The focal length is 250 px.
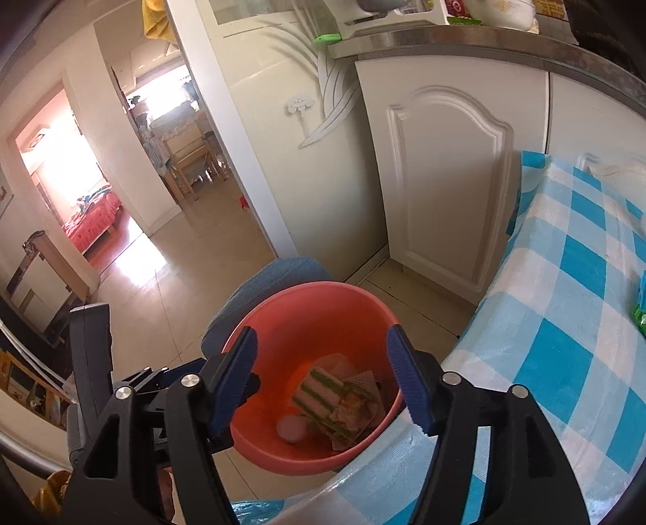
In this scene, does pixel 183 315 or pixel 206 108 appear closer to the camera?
pixel 206 108

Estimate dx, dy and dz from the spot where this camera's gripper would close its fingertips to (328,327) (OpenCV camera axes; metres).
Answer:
(0.005, 0.050, 0.225)

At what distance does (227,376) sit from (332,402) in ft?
1.004

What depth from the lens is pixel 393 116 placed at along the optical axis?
0.452 m

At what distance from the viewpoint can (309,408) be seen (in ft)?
1.120

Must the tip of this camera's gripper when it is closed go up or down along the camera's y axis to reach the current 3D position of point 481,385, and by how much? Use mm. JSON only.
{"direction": "down", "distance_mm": 32}

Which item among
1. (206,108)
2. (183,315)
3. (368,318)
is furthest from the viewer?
(183,315)

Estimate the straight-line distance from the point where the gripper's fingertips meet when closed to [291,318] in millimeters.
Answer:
215

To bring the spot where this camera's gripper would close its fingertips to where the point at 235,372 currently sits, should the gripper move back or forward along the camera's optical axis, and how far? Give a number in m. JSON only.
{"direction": "back", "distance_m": 0.042}

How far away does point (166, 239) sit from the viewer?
179.0 cm

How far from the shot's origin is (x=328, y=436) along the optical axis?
31.7 cm

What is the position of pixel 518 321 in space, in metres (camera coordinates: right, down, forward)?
(0.129, 0.036, 0.127)

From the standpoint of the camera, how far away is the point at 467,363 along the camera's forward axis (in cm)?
12.3

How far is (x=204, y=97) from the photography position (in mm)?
329

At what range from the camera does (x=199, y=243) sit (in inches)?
60.66

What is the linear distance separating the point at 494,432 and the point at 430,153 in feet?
1.708

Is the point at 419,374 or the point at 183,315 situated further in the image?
the point at 183,315

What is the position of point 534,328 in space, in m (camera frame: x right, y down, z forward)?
(0.141, 0.041, 0.119)

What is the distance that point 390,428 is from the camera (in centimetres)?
12.2

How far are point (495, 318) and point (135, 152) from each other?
247.6 cm

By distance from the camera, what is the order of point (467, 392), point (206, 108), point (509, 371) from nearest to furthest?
point (467, 392), point (509, 371), point (206, 108)

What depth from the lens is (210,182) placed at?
2.351 meters

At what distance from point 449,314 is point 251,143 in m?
0.754

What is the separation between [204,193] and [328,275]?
2258mm

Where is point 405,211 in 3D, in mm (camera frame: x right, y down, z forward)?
(218, -151, 639)

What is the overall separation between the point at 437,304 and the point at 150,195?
2.397 meters

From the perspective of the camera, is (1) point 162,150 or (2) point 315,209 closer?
(2) point 315,209
